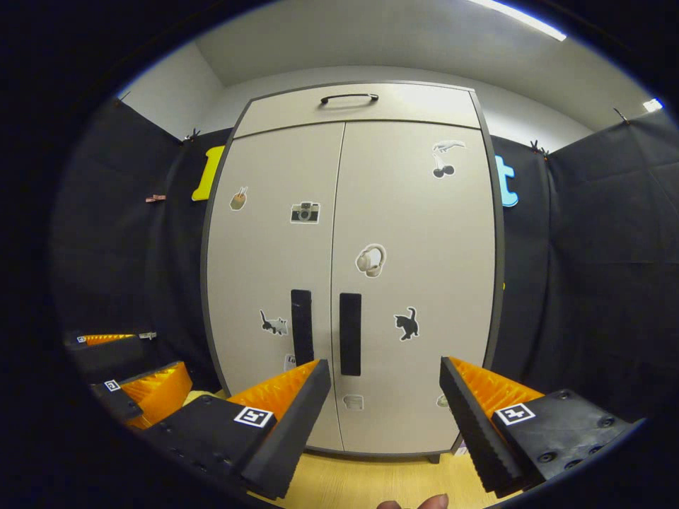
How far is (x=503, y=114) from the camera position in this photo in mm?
884

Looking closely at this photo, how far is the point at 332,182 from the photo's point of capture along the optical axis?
343mm

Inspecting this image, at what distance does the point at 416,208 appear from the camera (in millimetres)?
311

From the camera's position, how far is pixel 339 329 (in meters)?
0.32

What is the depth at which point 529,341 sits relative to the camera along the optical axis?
651 mm

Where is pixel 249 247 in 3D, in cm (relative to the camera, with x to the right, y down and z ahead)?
(-15.4, -1.5, 36.3)

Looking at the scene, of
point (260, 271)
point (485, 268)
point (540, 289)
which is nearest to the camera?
point (485, 268)

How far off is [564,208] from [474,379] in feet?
3.20

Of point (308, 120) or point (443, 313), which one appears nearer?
point (443, 313)

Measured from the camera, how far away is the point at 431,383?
0.943 feet

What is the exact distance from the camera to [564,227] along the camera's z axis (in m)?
0.55

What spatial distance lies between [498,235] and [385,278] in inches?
7.43

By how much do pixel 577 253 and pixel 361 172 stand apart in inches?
32.80

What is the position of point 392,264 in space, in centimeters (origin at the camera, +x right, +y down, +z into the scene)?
(7.5, 1.6, 31.2)

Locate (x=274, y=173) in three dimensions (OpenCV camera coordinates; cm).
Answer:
(-12.1, -16.0, 36.8)

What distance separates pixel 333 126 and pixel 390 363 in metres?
0.47

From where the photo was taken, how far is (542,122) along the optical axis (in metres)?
0.83

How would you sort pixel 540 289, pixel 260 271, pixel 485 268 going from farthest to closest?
1. pixel 540 289
2. pixel 260 271
3. pixel 485 268

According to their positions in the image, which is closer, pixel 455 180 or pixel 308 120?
pixel 455 180

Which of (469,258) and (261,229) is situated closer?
(469,258)

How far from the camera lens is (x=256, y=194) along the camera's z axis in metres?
0.37

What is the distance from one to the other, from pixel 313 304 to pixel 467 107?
50.2 cm

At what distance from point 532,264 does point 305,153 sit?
1.01 meters
